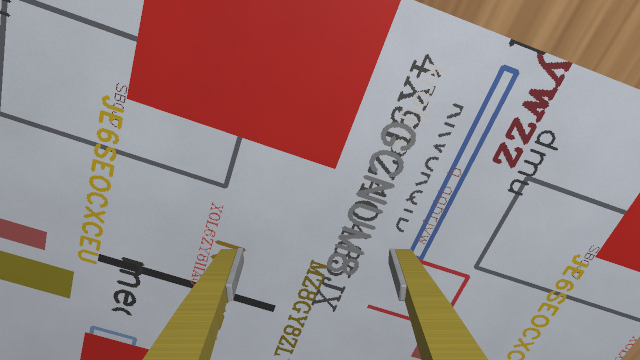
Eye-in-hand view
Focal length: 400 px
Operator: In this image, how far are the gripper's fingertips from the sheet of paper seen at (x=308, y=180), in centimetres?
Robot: approximately 3.2 cm
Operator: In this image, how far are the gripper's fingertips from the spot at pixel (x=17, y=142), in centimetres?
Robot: approximately 12.3 cm
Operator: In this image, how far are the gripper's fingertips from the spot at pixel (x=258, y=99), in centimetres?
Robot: approximately 6.7 cm
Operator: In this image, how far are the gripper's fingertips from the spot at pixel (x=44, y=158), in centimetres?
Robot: approximately 11.3 cm
